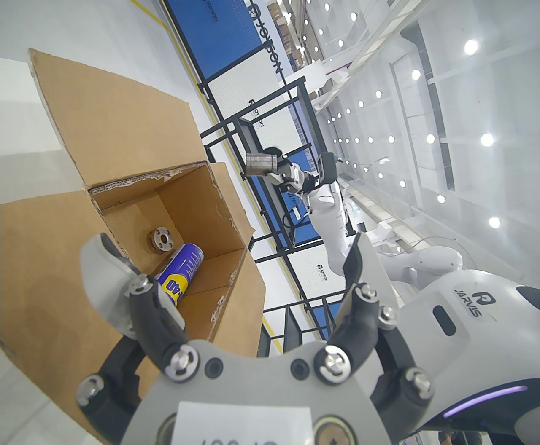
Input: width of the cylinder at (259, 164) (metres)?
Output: 0.070 m
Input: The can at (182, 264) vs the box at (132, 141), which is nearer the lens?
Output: The box
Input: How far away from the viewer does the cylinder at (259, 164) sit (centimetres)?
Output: 45.8 cm
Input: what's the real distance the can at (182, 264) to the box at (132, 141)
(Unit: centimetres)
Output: 24.4 cm
